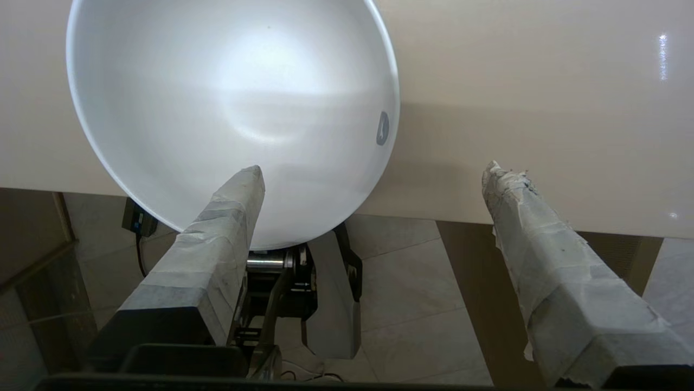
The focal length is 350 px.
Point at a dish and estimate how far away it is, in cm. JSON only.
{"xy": [217, 81], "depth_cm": 16.3}
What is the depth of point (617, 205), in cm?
19.3
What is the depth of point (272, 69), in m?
0.16
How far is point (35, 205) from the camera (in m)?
1.21
